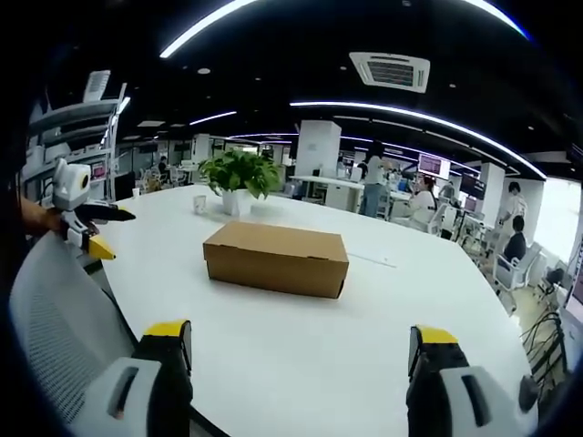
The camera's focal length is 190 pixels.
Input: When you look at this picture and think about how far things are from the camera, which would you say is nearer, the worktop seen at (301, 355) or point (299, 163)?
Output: the worktop seen at (301, 355)
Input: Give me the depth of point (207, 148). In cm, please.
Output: about 567 cm
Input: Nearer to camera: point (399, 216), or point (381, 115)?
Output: point (399, 216)
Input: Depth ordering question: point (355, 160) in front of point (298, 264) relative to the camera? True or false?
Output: false
